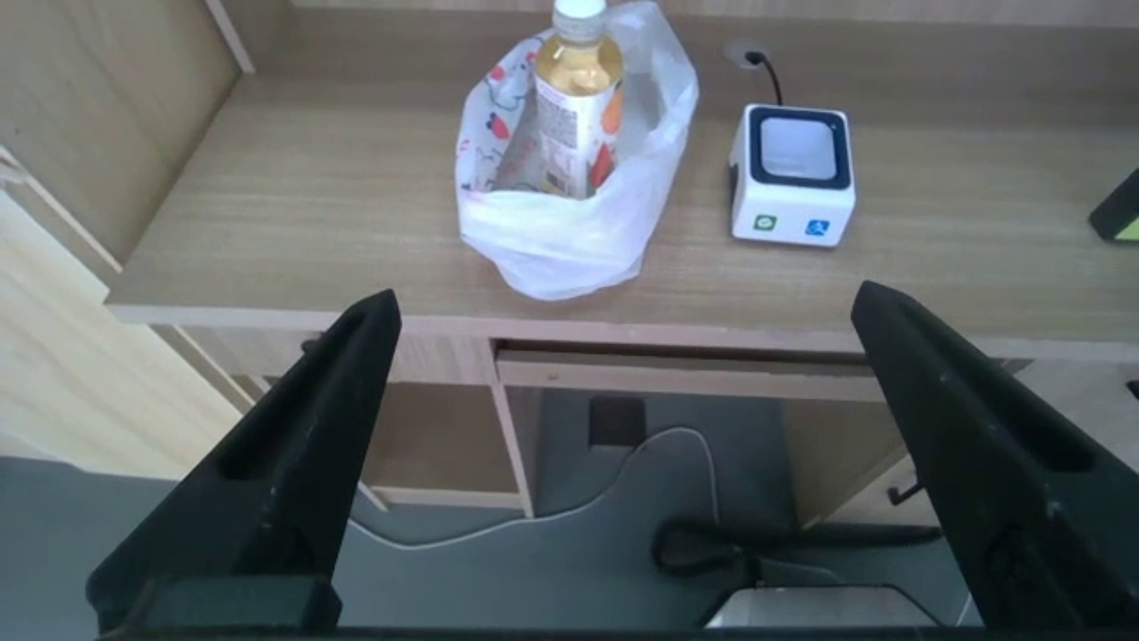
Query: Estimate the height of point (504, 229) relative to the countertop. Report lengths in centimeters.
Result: 7.0 centimetres
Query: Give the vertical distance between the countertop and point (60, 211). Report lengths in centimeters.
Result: 4.6 centimetres
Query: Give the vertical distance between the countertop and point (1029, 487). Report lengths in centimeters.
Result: 31.3 centimetres
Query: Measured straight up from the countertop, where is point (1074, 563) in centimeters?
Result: 31.5 centimetres
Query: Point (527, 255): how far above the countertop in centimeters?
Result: 5.1 centimetres
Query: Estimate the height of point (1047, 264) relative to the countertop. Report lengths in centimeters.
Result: 0.0 centimetres
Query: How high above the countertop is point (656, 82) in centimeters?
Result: 4.6 centimetres
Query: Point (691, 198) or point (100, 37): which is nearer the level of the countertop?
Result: point (691, 198)
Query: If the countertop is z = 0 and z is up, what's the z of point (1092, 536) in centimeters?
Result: 31.8 centimetres
